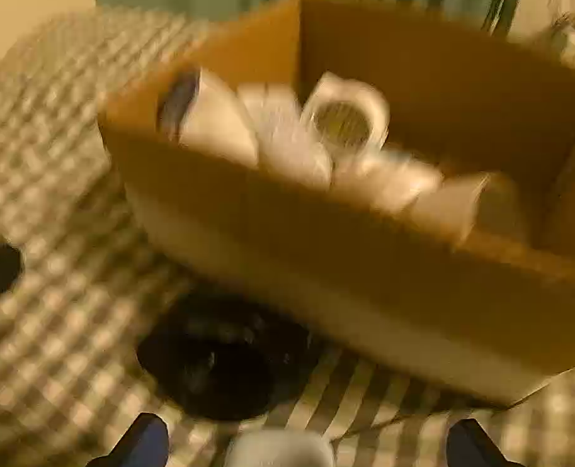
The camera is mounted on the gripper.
<question>So how far away from us is the surface at (50, 250) in this picture in cm?</question>
<answer>20.7cm.</answer>
<question>Is distance camera to the surface at (550, 267) smaller than 20cm?</question>
<answer>Yes.</answer>
<question>Could you estimate how far the surface at (477, 172) is from the camera in cm?</question>
<answer>26.2cm.</answer>
<question>What's the distance from my viewpoint to the surface at (164, 288) in cm?</question>
<answer>21.0cm.</answer>
<question>How far is the surface at (50, 250) to the surface at (477, 172) in cm?</question>
<answer>29.2cm.</answer>
<question>Distance from camera: which is greater, the surface at (59, 428) or the surface at (492, 7)?</question>
<answer>The surface at (492, 7).</answer>
<question>The surface at (116, 141) is less than 20cm from camera, true?</question>
<answer>Yes.</answer>
